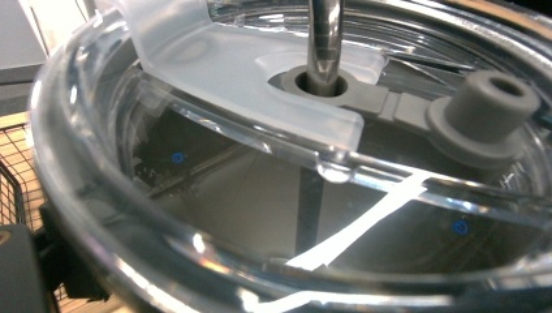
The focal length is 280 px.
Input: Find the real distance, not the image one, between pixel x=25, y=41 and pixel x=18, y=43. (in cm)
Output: About 3 cm.
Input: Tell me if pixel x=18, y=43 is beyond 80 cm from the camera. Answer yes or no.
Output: Yes.
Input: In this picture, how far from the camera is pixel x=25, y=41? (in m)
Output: About 1.30 m.
